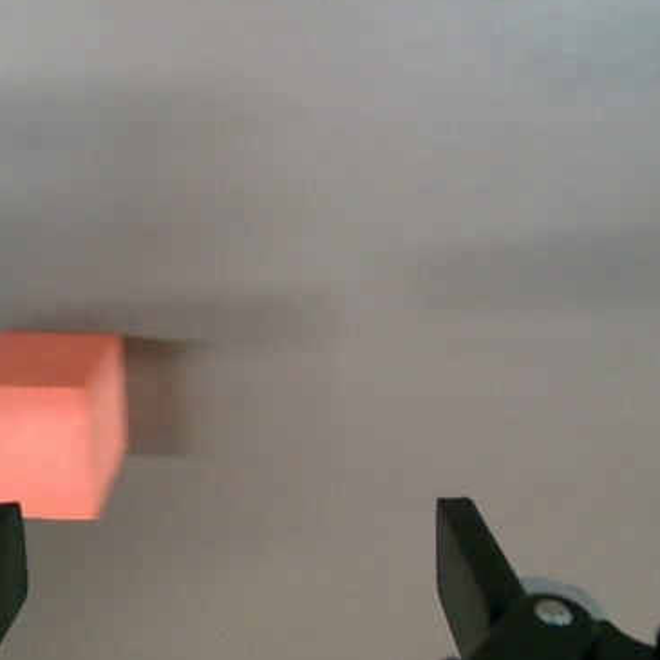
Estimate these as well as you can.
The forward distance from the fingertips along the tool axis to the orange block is 11 centimeters.
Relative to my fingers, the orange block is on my left.
